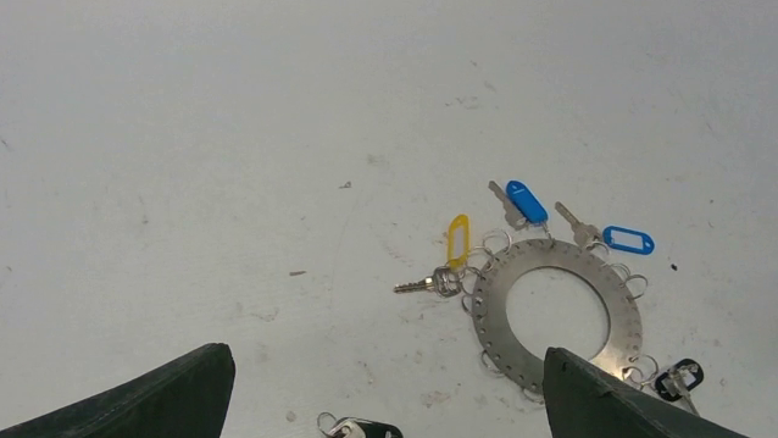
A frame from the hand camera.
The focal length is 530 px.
1. How far must the fingertips go to be at the black key tag at <383, 436>?
Something like 227 millimetres.
2. How far must the fingertips go to be at the small silver key at <516, 221>?
Something like 338 millimetres.
